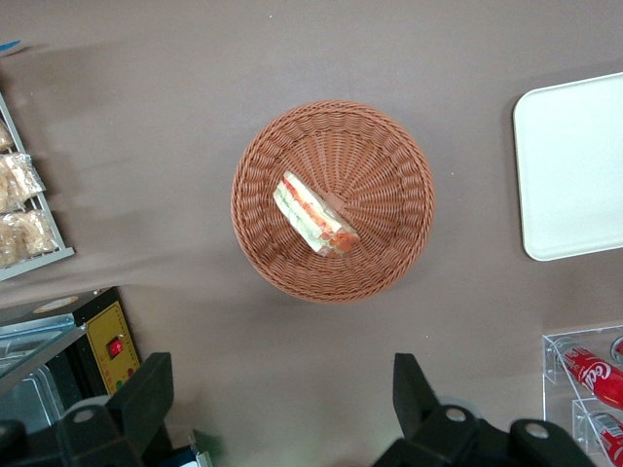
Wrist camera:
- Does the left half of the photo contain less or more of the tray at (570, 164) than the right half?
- less
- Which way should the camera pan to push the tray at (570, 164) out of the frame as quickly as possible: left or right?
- left
